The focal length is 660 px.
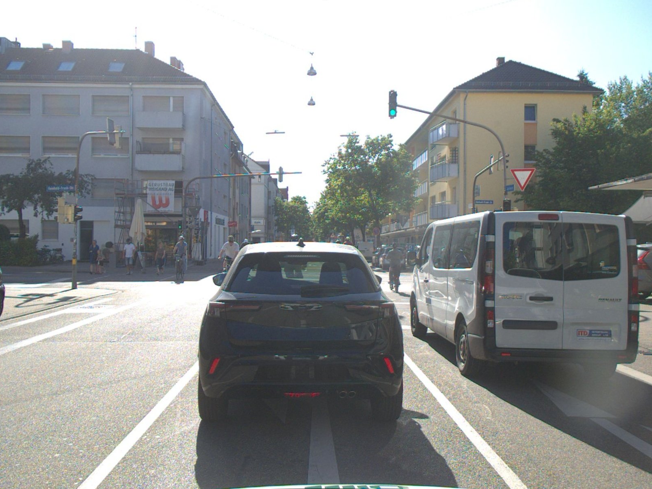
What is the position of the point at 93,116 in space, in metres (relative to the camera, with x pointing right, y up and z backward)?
(-16.47, 8.60, -46.42)

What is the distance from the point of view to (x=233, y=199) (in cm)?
6662

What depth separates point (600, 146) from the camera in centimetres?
4106

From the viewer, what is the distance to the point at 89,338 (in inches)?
425

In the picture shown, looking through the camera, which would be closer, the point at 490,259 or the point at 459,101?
the point at 490,259

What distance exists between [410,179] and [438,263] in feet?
160

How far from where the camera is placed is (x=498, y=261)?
288 inches

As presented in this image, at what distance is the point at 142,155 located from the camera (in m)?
45.2

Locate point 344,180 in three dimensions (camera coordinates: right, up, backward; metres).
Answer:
(1.56, 5.12, -55.54)

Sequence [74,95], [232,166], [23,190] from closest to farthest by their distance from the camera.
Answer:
[23,190] < [74,95] < [232,166]

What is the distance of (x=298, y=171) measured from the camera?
39956mm

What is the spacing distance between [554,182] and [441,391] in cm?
3806

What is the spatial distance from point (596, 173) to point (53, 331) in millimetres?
35400

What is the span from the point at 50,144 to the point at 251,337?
151 ft

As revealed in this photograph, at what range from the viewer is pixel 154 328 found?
479 inches

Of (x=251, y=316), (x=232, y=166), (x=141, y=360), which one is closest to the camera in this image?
(x=251, y=316)

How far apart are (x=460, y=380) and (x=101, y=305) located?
1188cm

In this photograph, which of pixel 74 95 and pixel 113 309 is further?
pixel 74 95

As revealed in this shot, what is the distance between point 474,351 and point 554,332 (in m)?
0.92

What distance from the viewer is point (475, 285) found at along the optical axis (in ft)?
25.8

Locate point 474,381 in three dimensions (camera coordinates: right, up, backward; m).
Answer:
(1.73, -1.52, -7.68)

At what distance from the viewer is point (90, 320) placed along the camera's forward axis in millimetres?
13242

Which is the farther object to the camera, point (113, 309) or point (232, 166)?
point (232, 166)
